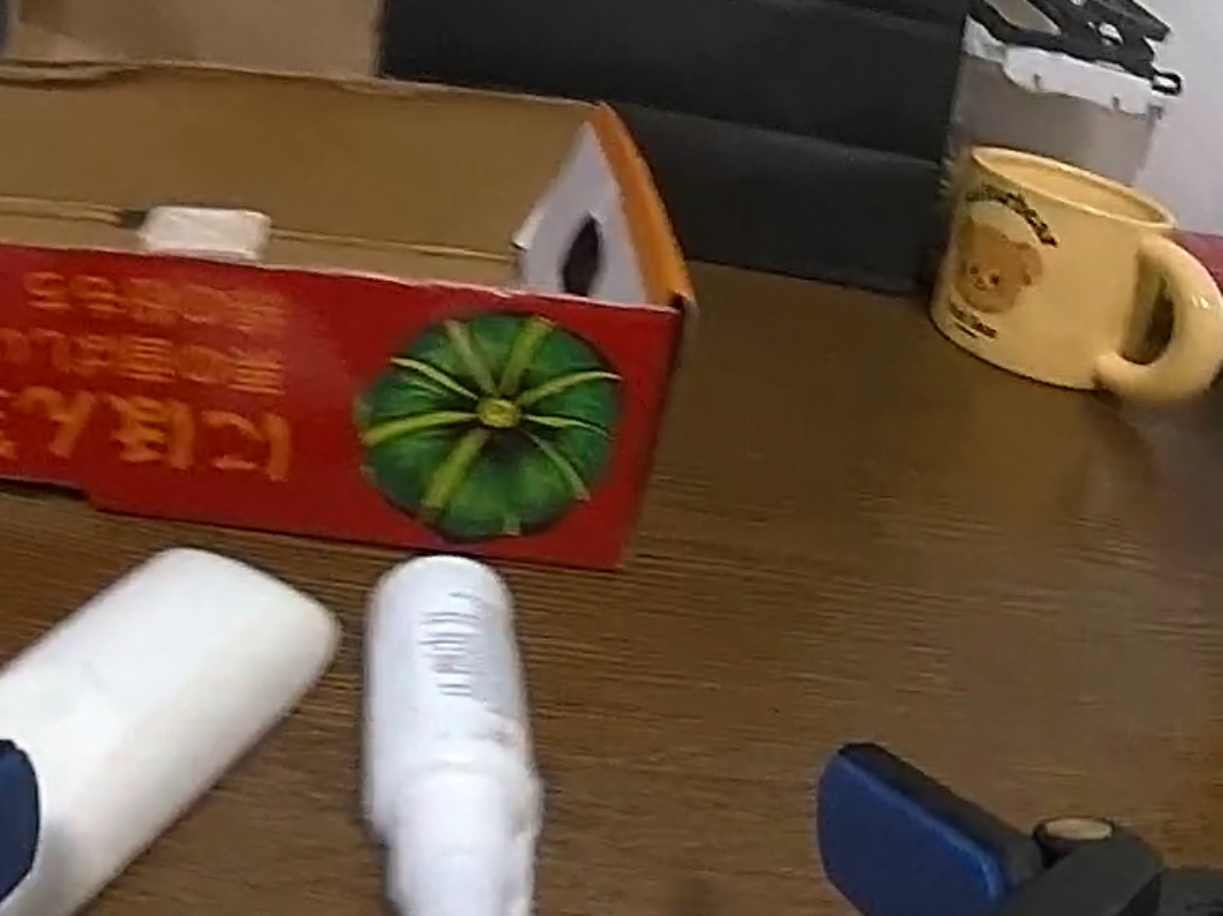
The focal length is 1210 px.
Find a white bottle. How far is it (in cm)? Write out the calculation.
Pixel: (445, 719)
Opposite edges: (366, 798), (539, 794)
Size in pixels = √((539 - 366)² + (798 - 794)²) = 173 px
Real size ≈ 2.9 cm
Distance from the camera = focal length · real size / size in pixels = 1210 · 2.9 / 173 = 20.3 cm
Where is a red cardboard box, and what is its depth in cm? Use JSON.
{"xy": [445, 346], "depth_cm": 26.6}
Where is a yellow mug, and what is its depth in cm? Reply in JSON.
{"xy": [1058, 273], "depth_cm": 43.4}
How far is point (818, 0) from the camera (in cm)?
47.9
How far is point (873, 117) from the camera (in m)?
0.49
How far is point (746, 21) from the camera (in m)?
0.49
